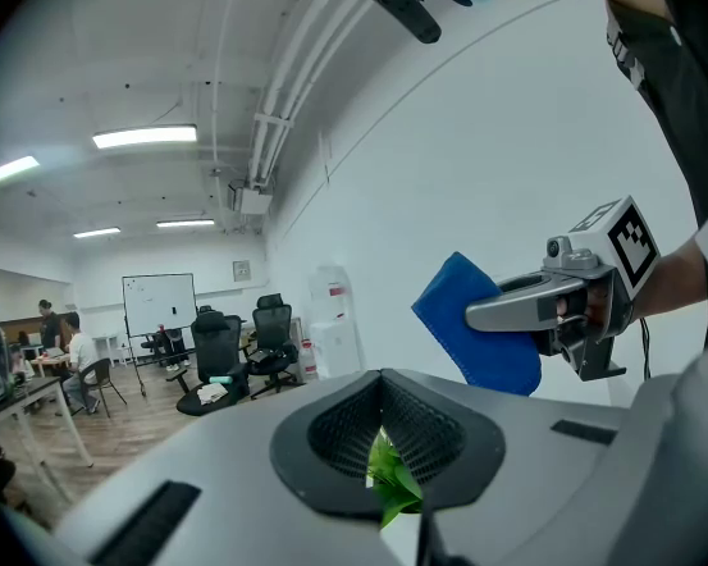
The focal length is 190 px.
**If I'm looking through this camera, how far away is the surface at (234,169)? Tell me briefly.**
277 cm.

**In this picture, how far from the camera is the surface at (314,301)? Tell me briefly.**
It's 159 cm away.

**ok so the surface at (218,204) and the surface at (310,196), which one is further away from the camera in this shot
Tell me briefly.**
The more distant is the surface at (218,204).

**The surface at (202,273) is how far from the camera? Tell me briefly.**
Around 437 cm.

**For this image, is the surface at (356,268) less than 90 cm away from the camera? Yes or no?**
no

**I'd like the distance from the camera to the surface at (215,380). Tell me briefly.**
About 146 cm from the camera.

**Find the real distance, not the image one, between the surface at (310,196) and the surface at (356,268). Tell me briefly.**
About 123 cm.

